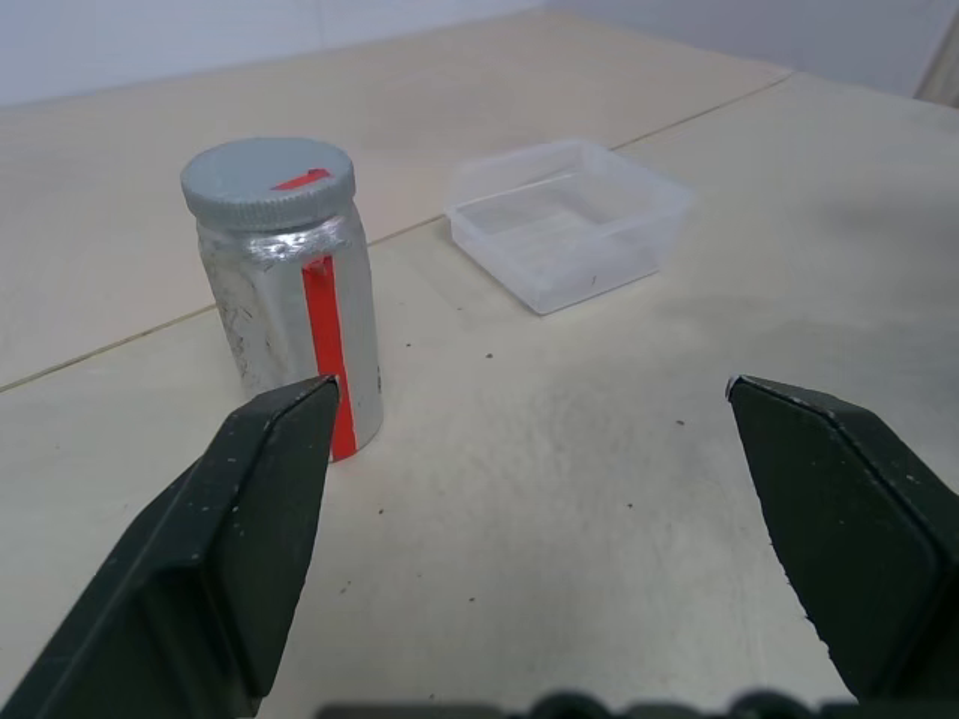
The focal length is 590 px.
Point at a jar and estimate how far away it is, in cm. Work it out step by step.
Pixel: (291, 285)
Opposite edges: (219, 312), (370, 286)
Size in the image = √((370 - 219)² + (312 - 286)²) = 153 px
Physical size ≈ 4.9 cm
Depth = focal length · physical size / size in the image = 590 · 4.9 / 153 = 18.9 cm
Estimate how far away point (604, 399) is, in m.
0.261
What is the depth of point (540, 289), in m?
0.286
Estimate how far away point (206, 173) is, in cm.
17.3
